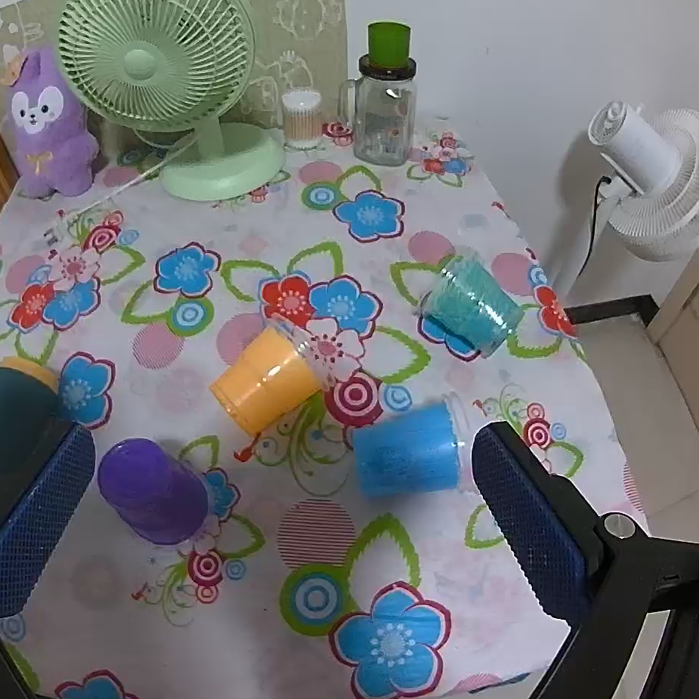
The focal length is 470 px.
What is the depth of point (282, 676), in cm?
24.8
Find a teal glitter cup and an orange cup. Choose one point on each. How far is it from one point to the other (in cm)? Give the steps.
Teal glitter cup: pixel (464, 300), depth ≈ 38.3 cm
Orange cup: pixel (270, 378), depth ≈ 34.9 cm
Offset in the image plane ≈ 17.7 cm
Depth offset = 38.3 - 34.9 = 3.4 cm
Total distance = √(offset in the image plane² + depth offset²) = √(17.7² + 3.4²) = 18.0 cm
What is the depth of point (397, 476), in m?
0.299
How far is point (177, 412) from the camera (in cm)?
40.0
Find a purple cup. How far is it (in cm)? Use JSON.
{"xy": [153, 491], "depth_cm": 27.4}
